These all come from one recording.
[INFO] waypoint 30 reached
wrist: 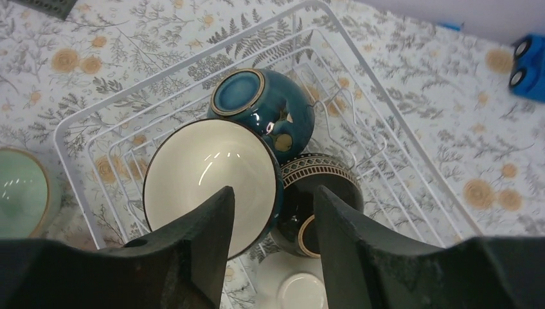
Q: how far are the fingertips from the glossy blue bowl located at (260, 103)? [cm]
13.1 cm
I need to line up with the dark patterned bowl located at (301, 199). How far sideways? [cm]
right: 2.4 cm
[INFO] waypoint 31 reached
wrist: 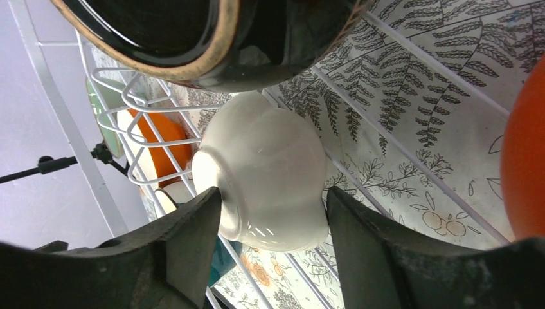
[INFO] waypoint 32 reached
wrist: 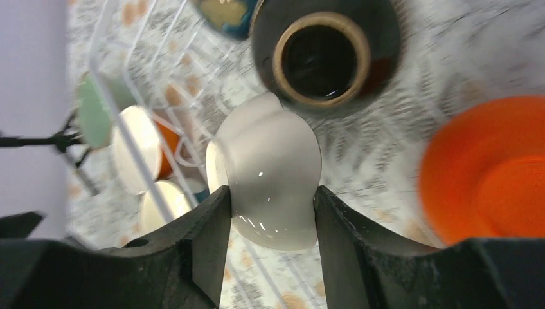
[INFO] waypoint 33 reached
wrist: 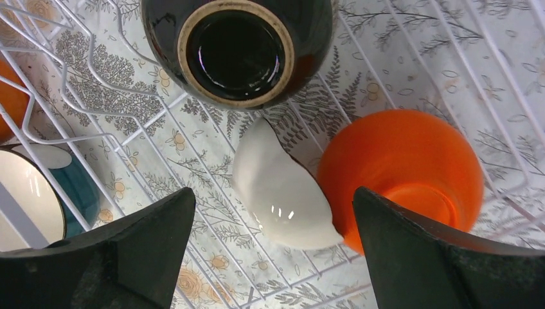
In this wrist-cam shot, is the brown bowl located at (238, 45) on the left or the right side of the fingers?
left
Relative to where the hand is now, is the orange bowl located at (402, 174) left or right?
right
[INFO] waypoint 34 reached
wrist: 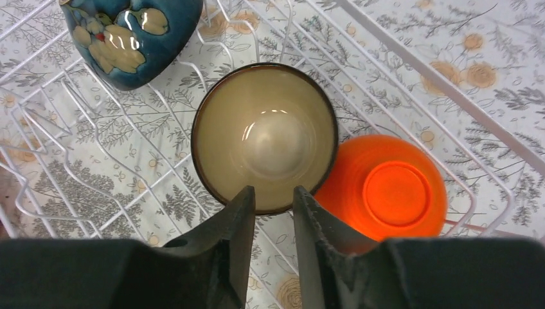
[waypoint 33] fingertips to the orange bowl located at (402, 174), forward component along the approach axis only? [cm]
1.0 cm
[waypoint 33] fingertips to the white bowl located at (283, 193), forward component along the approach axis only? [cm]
0.7 cm
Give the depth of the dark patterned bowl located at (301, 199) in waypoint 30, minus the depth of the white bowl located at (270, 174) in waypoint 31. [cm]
11.8 cm
